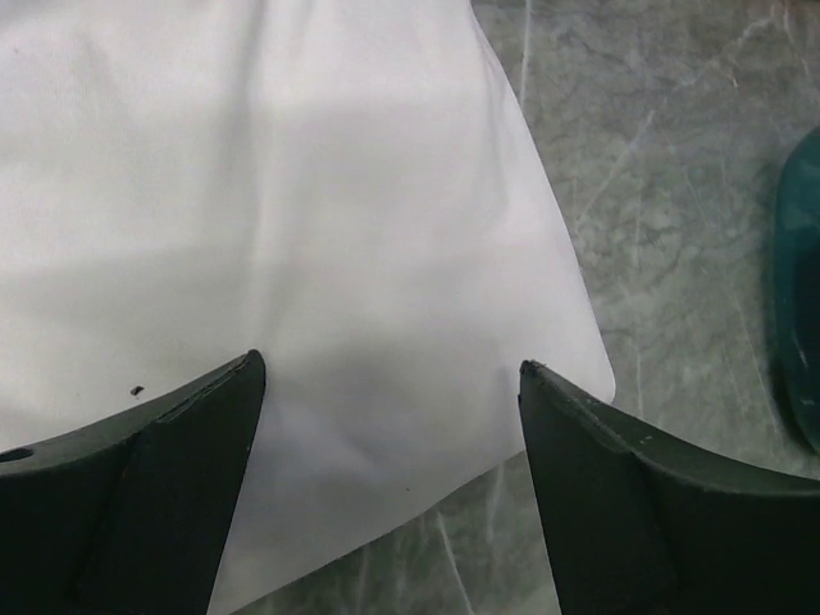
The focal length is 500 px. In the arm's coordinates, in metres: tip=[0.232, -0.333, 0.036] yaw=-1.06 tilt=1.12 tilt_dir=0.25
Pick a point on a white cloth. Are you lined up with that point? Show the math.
White cloth: at (300, 180)
Where the gripper would land if it went straight down: (364, 372)
Error right in the picture ~ -0.025 m
Error up in the picture ~ 0.062 m
Picture right, in the arm's axes = (cos(yaw), sin(yaw)) = (cos(-1.06), sin(-1.06)) = (0.489, -0.872)
Picture up, in the arm's axes = (-sin(yaw), cos(yaw)) = (0.872, 0.489)
Move = error right * picture right + error up * picture up = -0.025 * (0.489, -0.872) + 0.062 * (0.872, 0.489) = (0.042, 0.052) m
Target = tip + move = (0.232, -0.333) + (0.042, 0.052) = (0.274, -0.281) m
Length of the move = sqrt(0.042**2 + 0.052**2) = 0.067 m
Lined up (within 0.02 m)? 0.067 >= 0.02, so no
